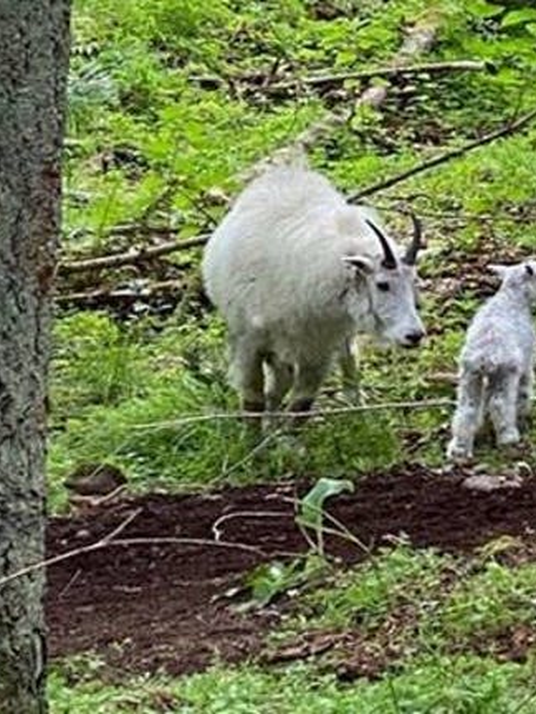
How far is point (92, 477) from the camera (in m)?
9.406
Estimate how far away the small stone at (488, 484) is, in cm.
846.9
